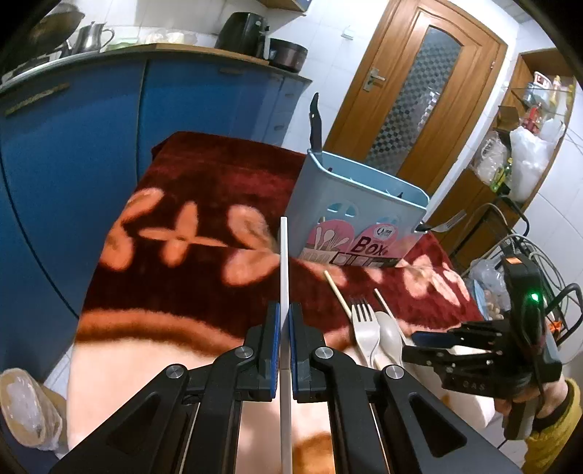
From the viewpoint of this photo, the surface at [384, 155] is 1365 mm away.
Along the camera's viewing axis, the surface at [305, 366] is 73 mm out.
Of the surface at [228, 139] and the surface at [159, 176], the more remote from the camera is the surface at [228, 139].
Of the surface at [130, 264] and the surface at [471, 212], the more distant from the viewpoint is the surface at [471, 212].
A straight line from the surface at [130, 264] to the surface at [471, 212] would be 1316 mm long.
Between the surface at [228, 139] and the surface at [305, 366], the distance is 471 mm.
